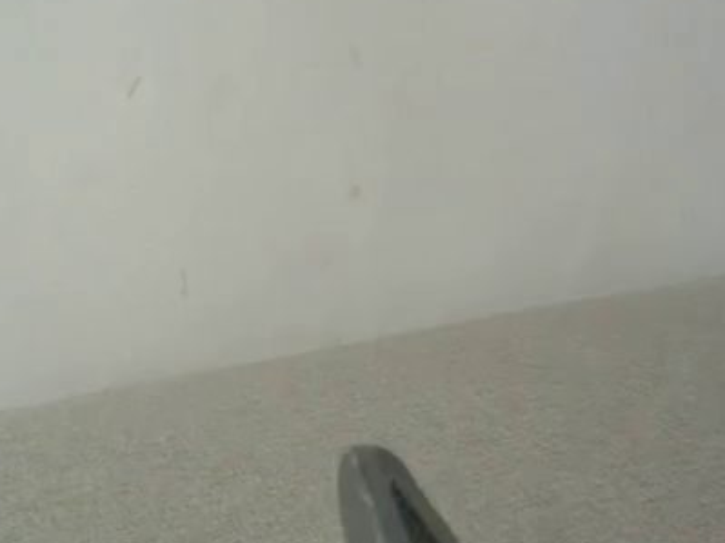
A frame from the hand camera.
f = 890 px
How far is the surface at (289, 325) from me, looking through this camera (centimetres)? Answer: 65 cm
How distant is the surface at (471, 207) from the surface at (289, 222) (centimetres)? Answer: 15 cm
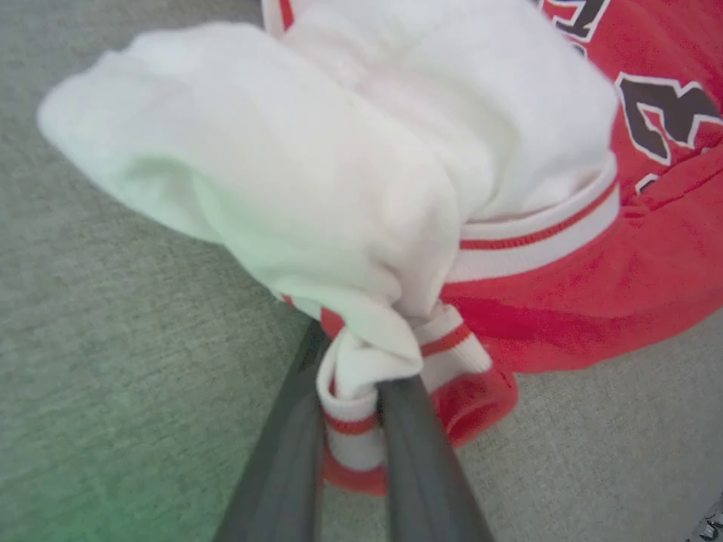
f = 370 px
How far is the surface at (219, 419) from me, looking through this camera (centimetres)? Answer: 8 cm
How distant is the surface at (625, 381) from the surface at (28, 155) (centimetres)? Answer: 19 cm
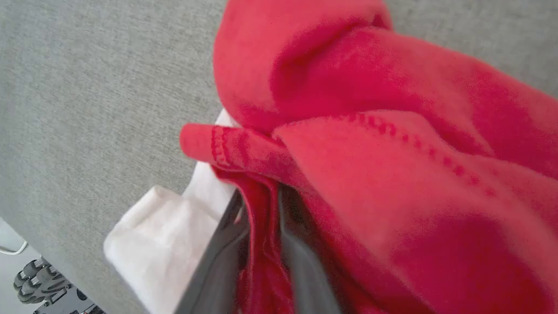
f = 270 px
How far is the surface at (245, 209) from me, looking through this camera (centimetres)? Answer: 9 cm
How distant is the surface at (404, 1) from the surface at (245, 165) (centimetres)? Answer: 8 cm
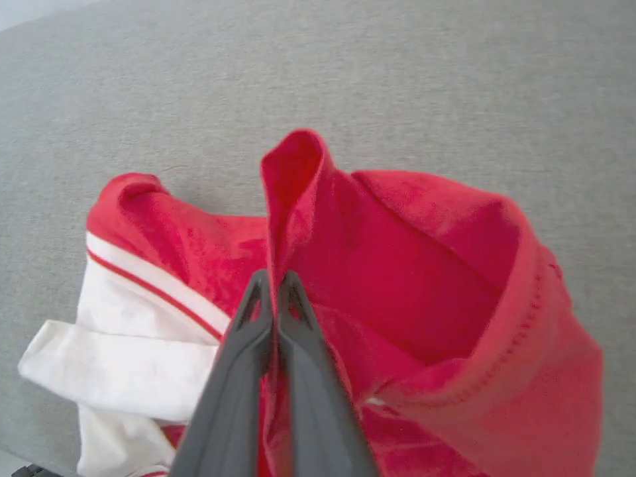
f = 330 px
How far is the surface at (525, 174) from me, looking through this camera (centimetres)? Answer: 20 cm
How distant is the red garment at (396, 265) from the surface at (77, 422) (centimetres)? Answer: 24 cm
